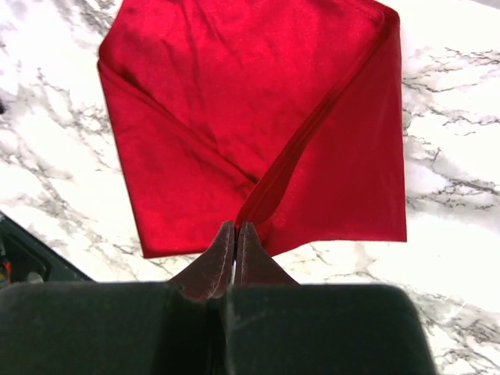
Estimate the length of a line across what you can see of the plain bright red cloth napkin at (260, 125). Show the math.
Real size ≈ 27.5 cm
Edges: (113, 130), (401, 121)
Size in pixels = sqrt((401 - 113)^2 + (130 - 121)^2) = 288 px
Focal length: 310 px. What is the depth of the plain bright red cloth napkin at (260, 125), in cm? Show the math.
Distance = focal length * real size / size in pixels = 310 * 27.5 / 288 = 29.6 cm
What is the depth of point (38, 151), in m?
0.392
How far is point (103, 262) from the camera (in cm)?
38.7
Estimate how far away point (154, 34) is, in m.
0.301
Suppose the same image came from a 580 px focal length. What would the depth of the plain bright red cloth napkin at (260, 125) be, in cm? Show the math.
Distance = focal length * real size / size in pixels = 580 * 27.5 / 288 = 55.4 cm
